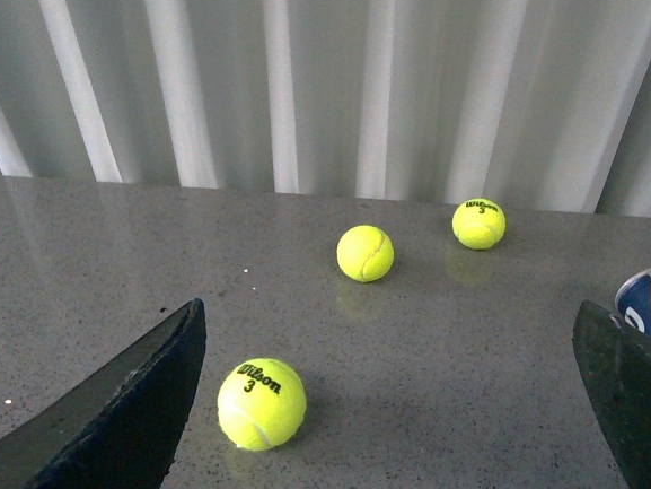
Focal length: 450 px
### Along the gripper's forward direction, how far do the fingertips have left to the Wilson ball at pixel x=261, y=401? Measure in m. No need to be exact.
The Wilson ball at pixel x=261, y=401 is 0.14 m ahead.

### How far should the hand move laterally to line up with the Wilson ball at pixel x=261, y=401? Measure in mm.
For the Wilson ball at pixel x=261, y=401: 68 mm left.

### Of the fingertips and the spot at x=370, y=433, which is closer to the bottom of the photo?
The spot at x=370, y=433 is nearer the bottom of the photo than the fingertips.

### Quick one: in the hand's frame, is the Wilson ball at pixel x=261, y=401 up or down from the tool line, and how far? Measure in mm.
In the gripper frame, the vertical correction needed to align with the Wilson ball at pixel x=261, y=401 is 200 mm down.

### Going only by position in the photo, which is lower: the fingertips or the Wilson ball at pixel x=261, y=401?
The Wilson ball at pixel x=261, y=401 is lower in the photo.

